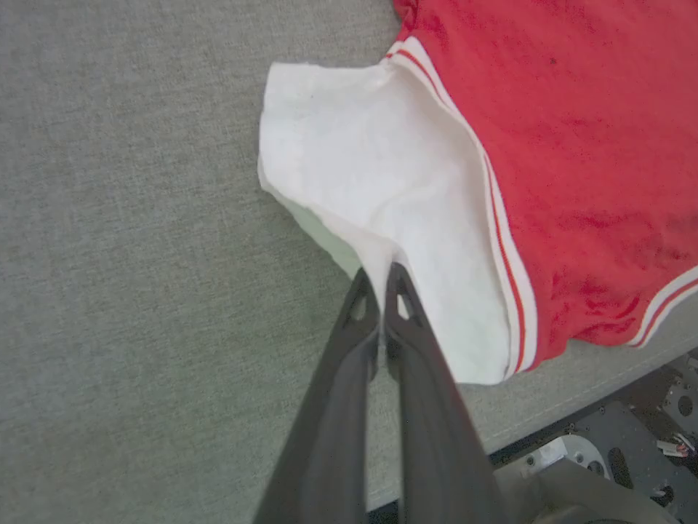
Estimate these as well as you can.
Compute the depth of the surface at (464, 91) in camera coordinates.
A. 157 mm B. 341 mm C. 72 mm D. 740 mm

A. 157 mm

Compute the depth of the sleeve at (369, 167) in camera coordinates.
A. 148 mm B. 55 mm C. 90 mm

A. 148 mm

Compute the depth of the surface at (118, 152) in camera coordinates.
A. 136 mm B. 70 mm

A. 136 mm

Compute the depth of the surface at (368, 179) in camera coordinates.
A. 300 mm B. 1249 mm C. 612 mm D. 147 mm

D. 147 mm

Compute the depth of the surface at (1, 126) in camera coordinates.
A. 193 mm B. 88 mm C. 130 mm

C. 130 mm

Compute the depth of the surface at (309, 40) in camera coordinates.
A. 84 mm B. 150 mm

B. 150 mm

